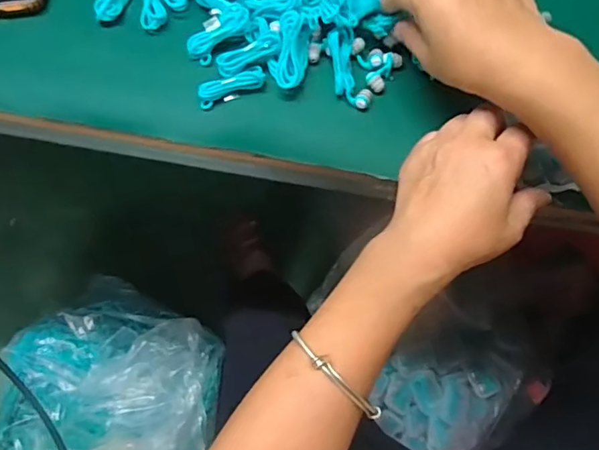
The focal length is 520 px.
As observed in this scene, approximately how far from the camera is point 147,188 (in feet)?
3.60

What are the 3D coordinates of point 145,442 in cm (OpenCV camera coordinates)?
(-23.2, 33.0, 75.2)

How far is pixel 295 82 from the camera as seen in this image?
0.38 m

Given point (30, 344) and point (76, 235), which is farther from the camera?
point (76, 235)

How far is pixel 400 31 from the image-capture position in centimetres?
38.2

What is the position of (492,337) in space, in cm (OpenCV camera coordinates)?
(26.6, 15.7, 70.1)

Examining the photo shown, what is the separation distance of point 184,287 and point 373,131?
2.567 ft

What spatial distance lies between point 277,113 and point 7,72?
203 mm

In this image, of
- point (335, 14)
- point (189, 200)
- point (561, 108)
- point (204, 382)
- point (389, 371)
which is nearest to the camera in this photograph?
point (561, 108)

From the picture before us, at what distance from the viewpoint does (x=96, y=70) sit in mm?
395

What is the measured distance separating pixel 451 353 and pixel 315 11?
50.5 centimetres

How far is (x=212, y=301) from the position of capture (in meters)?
1.08

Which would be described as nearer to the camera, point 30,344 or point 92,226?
point 30,344

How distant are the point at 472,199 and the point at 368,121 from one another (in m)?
0.12

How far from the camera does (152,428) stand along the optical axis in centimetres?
76.9

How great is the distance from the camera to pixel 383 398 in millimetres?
679

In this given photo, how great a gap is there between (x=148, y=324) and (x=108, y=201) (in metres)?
0.35

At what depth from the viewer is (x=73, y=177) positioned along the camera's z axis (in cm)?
110.6

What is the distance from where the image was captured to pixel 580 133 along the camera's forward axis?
29.1cm

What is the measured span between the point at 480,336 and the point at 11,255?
3.090 feet

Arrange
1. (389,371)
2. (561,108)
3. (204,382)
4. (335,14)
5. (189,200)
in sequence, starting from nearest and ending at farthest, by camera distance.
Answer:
(561,108), (335,14), (389,371), (204,382), (189,200)

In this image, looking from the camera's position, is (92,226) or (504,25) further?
(92,226)

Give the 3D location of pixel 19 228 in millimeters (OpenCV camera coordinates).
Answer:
(-594, 11, 1093)
